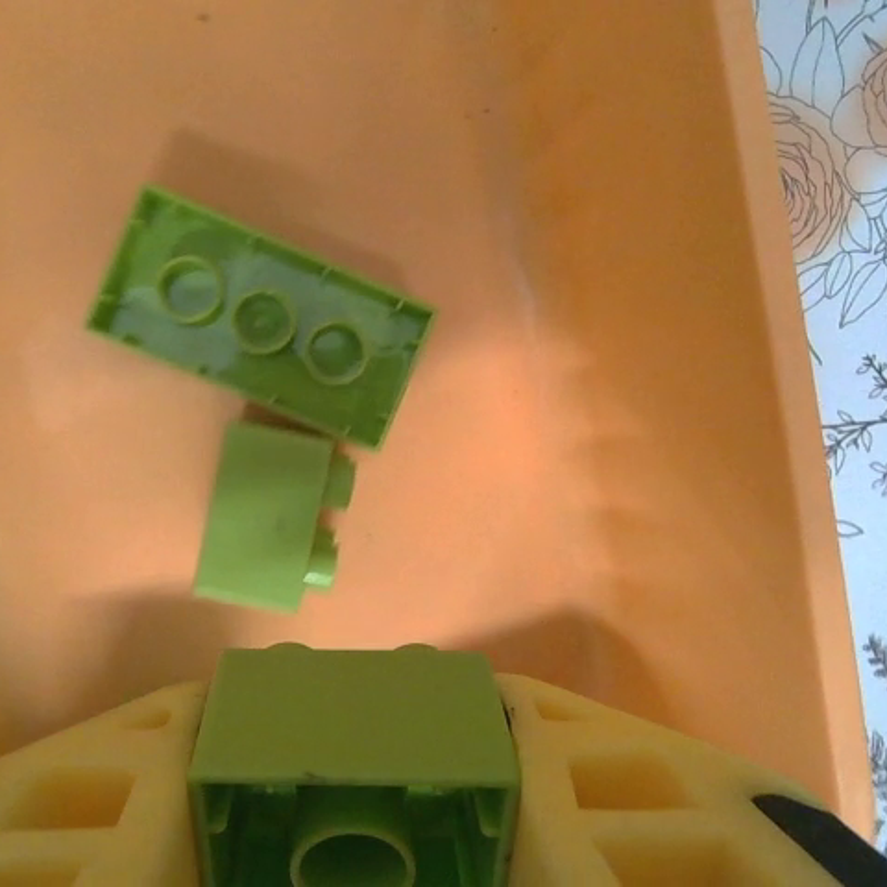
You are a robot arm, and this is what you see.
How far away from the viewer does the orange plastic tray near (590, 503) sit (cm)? About 16 cm.
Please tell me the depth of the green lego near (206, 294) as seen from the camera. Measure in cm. Depth: 14 cm.
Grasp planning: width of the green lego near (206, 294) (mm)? 30 mm wide.
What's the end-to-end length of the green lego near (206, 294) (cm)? close to 6 cm
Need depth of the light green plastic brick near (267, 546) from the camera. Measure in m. 0.13 m or so.
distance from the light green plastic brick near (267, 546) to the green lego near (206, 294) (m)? I get 0.05 m.
